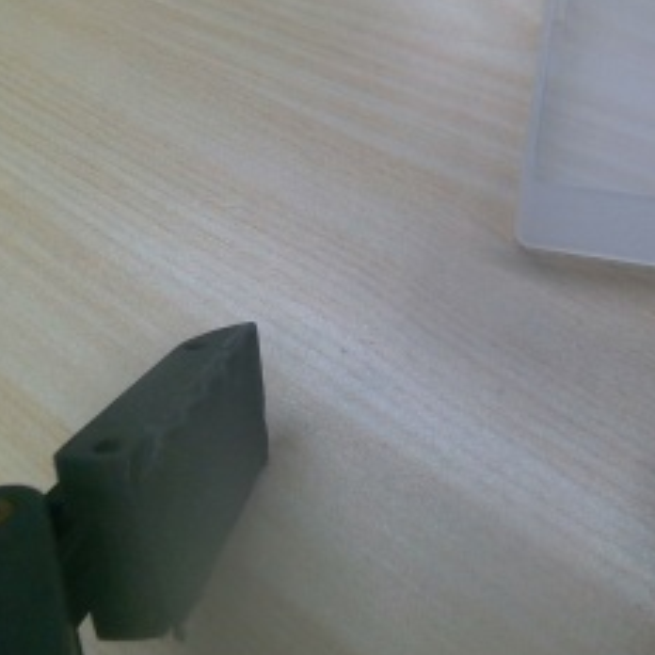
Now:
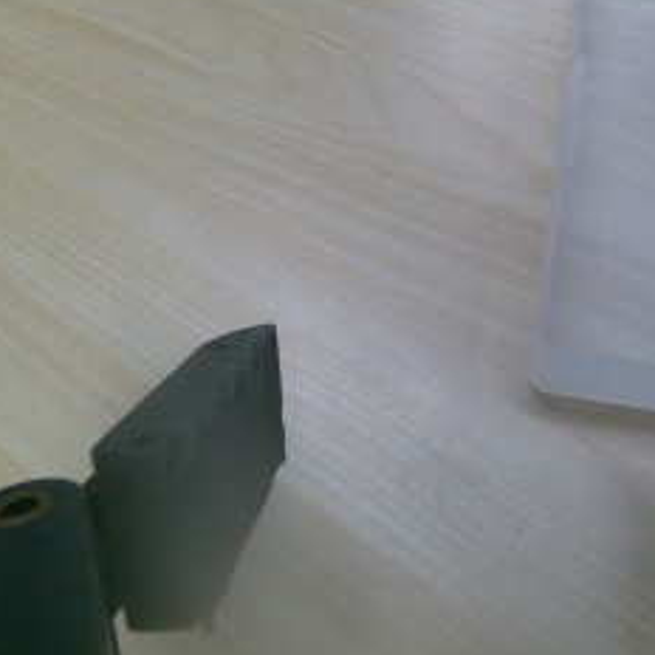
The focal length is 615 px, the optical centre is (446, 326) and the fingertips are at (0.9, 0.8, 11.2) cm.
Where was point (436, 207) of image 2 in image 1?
[412, 63]
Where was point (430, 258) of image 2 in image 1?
[405, 114]
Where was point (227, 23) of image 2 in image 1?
out of view
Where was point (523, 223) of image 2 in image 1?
[508, 79]
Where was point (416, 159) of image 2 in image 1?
[392, 15]
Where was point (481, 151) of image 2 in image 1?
[464, 6]
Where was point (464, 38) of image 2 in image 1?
out of view
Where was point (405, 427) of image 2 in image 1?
[375, 285]
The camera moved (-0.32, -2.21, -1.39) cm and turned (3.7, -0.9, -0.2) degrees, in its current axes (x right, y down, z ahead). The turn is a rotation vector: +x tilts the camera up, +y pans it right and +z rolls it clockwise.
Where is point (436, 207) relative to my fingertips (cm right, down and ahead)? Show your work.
Match in image 1: (412, 63)
Lens distortion: small
Without the rotation = (412, 63) rotated by (-3.7, 0.9, 0.2) degrees = (423, 109)
Shift in y = 109 − 207 = -98 px
Pixels from centre = 109 − 326 = -217 px
Depth = (focal length × move down − pixels from centre × move ahead) / shift = (615 × (-2.21) − (-217) × (-1.39)) / (-98) = (-1359.15 − 301.63) / (-98) = -1660.78 / (-98) = 16.9 cm
Right of the camera = (x − centre x) × depth / focal length = (436 − 446) × 16.9 / 615 = -0.3 cm
Down from the camera = (y − centre y) × depth / focal length = (207 − 326) × 16.9 / 615 = -3.3 cm
Offset = (right, down, depth) − fingertips = (-0.3, -3.3, 16.9) − (0.9, 0.8, 11.2) = (-1.2, -4.1, 5.7) cm
Between the fingers? no
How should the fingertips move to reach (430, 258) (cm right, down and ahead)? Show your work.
Match in image 1: (405, 114)
Lens distortion: small
Without the rotation = (405, 114) rotated by (-3.7, 0.9, 0.2) degrees = (416, 158)
Shift in y = 158 − 258 = -100 px
Pixels from centre = 158 − 326 = -168 px
Depth = (focal length × move down − pixels from centre × move ahead) / shift = (615 × (-2.21) − (-168) × (-1.39)) / (-100) = (-1359.15 − 233.52) / (-100) = -1592.67 / (-100) = 15.9 cm
Right of the camera = (x − centre x) × depth / focal length = (430 − 446) × 15.9 / 615 = -0.4 cm
Down from the camera = (y − centre y) × depth / focal length = (258 − 326) × 15.9 / 615 = -1.8 cm
Offset = (right, down, depth) − fingertips = (-0.4, -1.8, 15.9) − (0.9, 0.8, 11.2) = (-1.3, -2.6, 4.7) cm
Between the fingers? no
